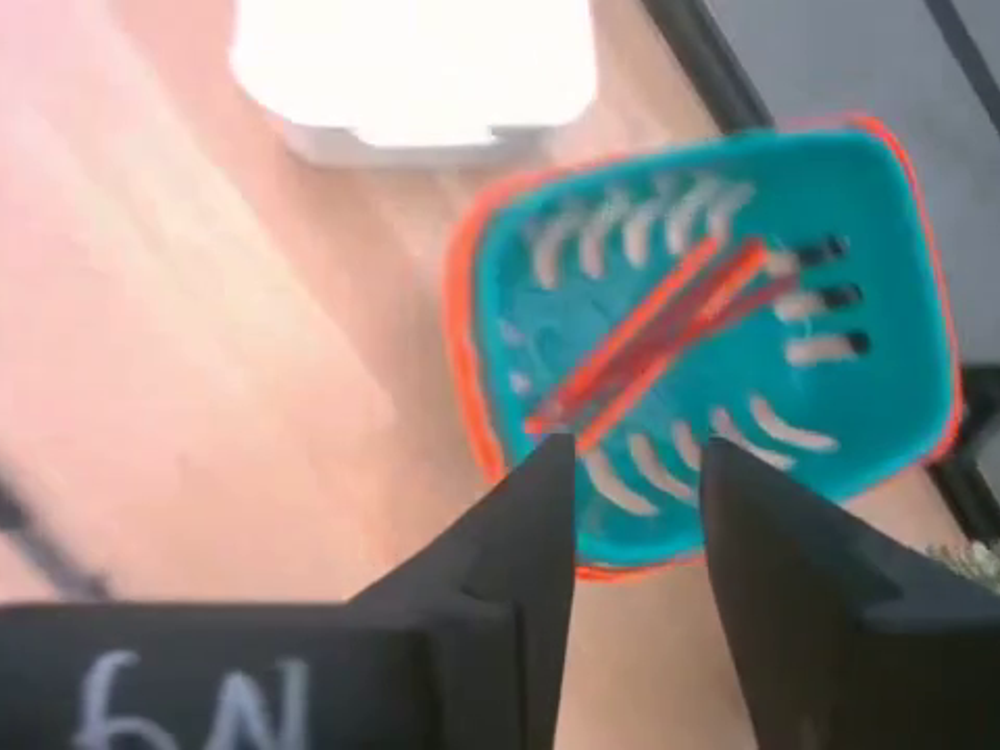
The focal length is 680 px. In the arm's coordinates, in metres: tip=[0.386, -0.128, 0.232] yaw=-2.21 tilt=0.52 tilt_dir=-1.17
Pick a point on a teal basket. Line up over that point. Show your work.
Teal basket: pixel (888, 313)
Where the gripper would land: (482, 451)
Gap right in the image ≈ 0.213 m
Gap up in the image ≈ 0.069 m
Image right, in the arm's axes = (cos(yaw), sin(yaw)) = (cos(-2.21), sin(-2.21)) = (-0.597, -0.803)
Image up, in the arm's axes = (-sin(yaw), cos(yaw)) = (0.803, -0.597)
Move = gap right * image right + gap up * image up = 0.213 * (-0.597, -0.803) + 0.069 * (0.803, -0.597) = (-0.072, -0.212) m
New position = tip + move = (0.386, -0.128) + (-0.072, -0.212) = (0.314, -0.340) m
Distance to move = sqrt((-0.072)^2 + (-0.212)^2) = 0.224 m
Already lined up (within 0.02 m)? 0.224 >= 0.02, so no
